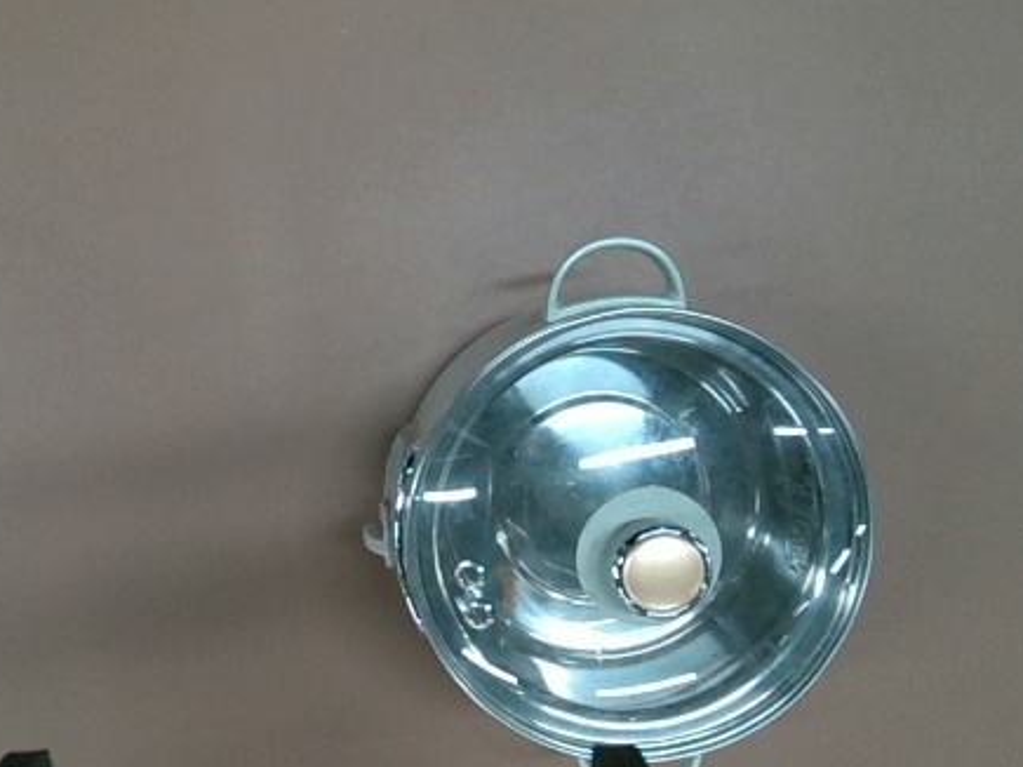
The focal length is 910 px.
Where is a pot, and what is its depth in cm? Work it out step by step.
Location: (622, 532)
Opposite edges: (479, 705), (776, 349)
Size in the image = sqrt((776 - 479)^2 + (705 - 349)^2) = 464 px
Real size ≈ 23.9 cm
Depth = focal length * real size / size in the image = 910 * 23.9 / 464 = 46.9 cm
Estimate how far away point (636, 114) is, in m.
0.57
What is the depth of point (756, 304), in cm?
58.0
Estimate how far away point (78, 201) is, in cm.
58.6
